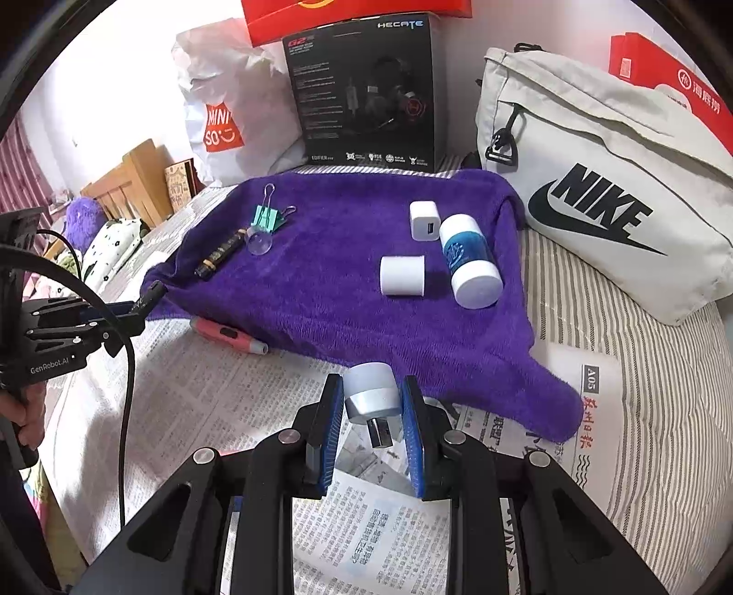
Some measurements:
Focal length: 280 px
How far away does the surface at column 373, row 466 sit from the point where this was shot, in centimeters?
approx. 14.4 cm

Please compare the surface at column 415, row 295 and the surface at column 476, row 345 and say which is nearer to the camera.
the surface at column 476, row 345

Let me know the depth of the surface at column 599, row 275. Report lengths in centimeters.
approx. 21.4 cm

